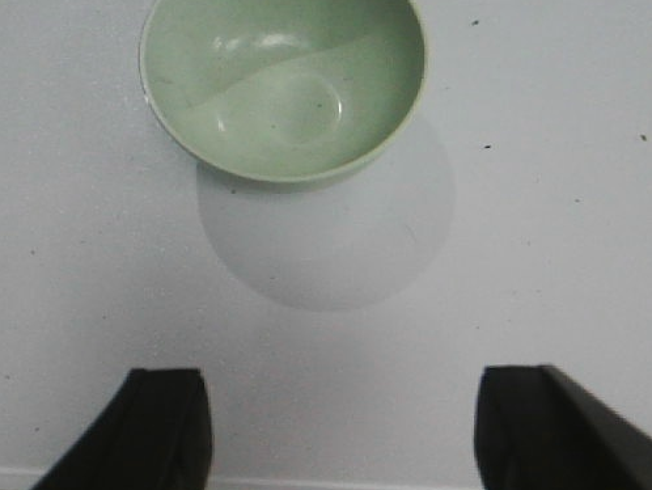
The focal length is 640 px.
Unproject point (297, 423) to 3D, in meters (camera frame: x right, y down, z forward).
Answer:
(-0.013, 0.084, 0.306)

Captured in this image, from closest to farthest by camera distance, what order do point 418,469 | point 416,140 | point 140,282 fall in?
point 418,469
point 140,282
point 416,140

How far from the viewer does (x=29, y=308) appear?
318 millimetres

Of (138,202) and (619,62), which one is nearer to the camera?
(138,202)

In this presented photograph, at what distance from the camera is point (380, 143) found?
30.0cm

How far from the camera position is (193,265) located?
0.328m

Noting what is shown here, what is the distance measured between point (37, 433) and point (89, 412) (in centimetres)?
2.4

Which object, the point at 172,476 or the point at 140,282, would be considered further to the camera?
the point at 140,282

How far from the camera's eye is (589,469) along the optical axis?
8.6cm

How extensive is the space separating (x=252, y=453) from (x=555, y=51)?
0.279 m

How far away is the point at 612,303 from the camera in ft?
1.079

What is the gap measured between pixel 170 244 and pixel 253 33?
13.3 centimetres

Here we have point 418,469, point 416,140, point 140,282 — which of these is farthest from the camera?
point 416,140

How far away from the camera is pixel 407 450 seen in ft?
0.996

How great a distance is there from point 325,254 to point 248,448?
0.333 feet

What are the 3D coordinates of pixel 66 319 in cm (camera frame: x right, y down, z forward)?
(-12.7, 3.6, 31.7)

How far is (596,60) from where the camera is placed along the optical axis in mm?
376

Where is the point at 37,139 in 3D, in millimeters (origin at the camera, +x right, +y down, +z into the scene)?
(-154, -56, 347)

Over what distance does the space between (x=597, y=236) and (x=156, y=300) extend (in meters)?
0.230

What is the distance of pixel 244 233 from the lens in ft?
1.098

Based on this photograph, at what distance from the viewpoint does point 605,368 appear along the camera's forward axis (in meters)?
0.318

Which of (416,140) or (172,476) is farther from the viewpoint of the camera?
(416,140)

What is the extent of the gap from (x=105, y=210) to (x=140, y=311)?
0.058m
